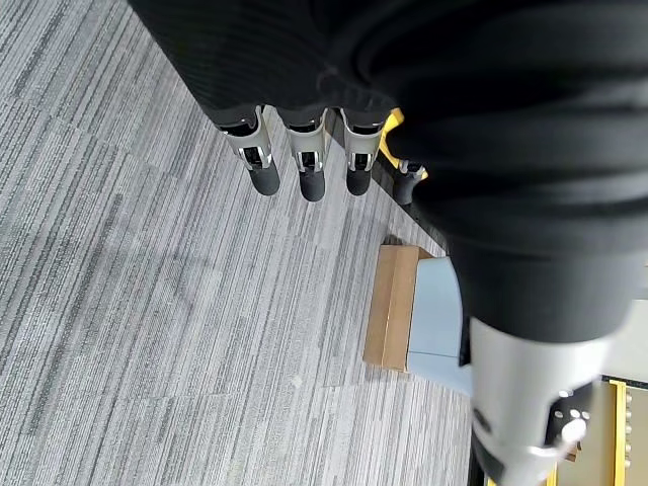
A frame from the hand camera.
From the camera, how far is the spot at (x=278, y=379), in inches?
29.7

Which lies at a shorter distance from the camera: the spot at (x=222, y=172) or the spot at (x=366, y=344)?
spot at (x=222, y=172)

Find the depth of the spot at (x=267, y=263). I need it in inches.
28.4

